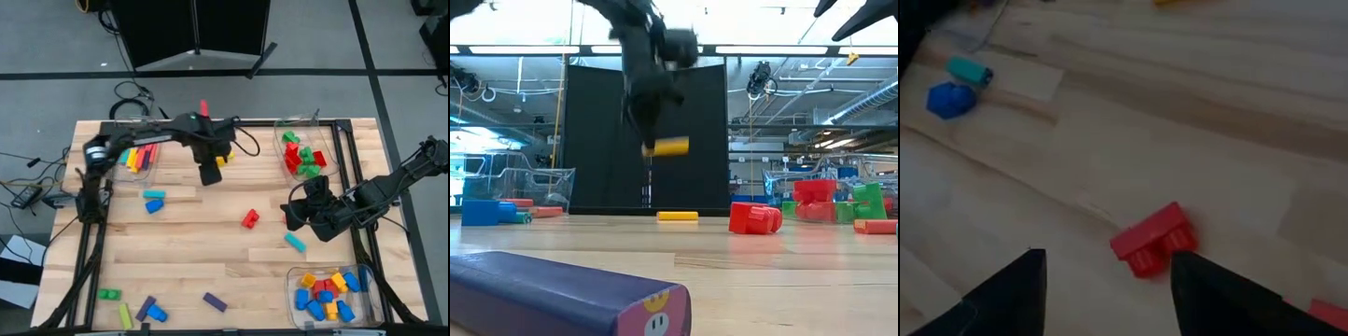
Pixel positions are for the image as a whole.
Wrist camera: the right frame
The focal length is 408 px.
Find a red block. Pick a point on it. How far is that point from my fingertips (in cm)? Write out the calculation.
Where the fingertips would meet: at (1113, 265), depth: about 10.9 cm
Red block: at (1157, 240), depth: about 31.8 cm
Forward = object depth - fingertip depth = 31.8 - 10.9 = 20.9 cm
Right of the fingertips: about 5.4 cm
Down from the fingertips: about 1.7 cm
Total distance = sqrt(forward^2 + right^2 + down^2) = sqrt(20.9^2 + 5.4^2 + 1.7^2) = 21.7 cm
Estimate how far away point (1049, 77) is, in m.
0.469
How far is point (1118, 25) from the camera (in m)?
0.440
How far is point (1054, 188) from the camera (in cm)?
41.9
